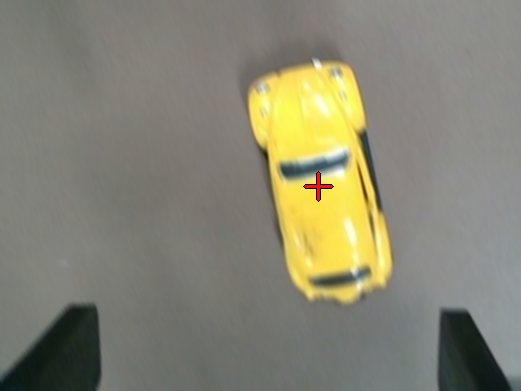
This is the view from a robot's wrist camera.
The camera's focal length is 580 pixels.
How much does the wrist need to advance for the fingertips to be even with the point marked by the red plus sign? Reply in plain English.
About 6.8 centimetres.
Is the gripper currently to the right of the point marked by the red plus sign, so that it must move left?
no
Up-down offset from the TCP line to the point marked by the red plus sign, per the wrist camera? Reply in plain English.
Offset is 2.2 centimetres up.
